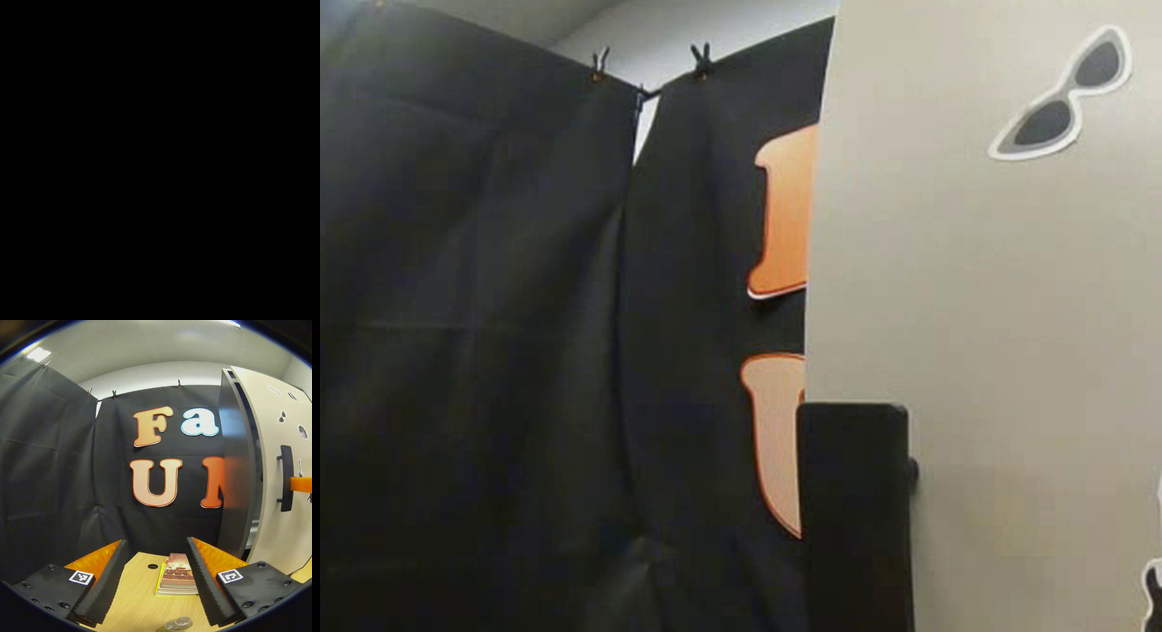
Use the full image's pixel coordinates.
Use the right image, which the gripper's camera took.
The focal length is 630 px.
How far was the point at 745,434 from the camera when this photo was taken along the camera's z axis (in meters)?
0.747

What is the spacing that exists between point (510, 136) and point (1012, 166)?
98.6 centimetres

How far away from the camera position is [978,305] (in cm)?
19.3

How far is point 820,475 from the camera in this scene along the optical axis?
0.536ft

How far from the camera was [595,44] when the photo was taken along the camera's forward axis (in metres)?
1.929

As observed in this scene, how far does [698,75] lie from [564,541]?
0.854 meters

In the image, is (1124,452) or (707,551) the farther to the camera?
(707,551)

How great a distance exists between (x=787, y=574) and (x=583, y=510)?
358 mm

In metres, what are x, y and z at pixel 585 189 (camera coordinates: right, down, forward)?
(-0.278, -0.235, 0.995)

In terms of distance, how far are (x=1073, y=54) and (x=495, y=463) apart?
0.947 metres

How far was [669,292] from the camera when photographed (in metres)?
0.853

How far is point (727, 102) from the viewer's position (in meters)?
0.901

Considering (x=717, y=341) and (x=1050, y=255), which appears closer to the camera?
(x=1050, y=255)

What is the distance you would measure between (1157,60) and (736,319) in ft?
2.129

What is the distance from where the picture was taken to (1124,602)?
14.0 cm

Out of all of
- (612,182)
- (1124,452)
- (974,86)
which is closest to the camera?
(1124,452)

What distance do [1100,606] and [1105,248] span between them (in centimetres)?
13.4

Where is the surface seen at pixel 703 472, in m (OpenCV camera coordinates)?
(-0.058, 0.223, 0.773)

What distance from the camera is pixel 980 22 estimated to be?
21.5 cm

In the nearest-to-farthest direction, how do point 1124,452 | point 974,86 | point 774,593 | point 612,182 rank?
1. point 1124,452
2. point 974,86
3. point 774,593
4. point 612,182

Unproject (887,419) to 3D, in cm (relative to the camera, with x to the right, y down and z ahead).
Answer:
(3.8, 3.1, 15.4)

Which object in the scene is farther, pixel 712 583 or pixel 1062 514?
pixel 712 583

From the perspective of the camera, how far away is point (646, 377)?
843mm
